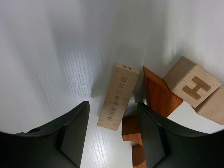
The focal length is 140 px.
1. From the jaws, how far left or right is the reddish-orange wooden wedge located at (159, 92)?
Right: 1.6 inches.
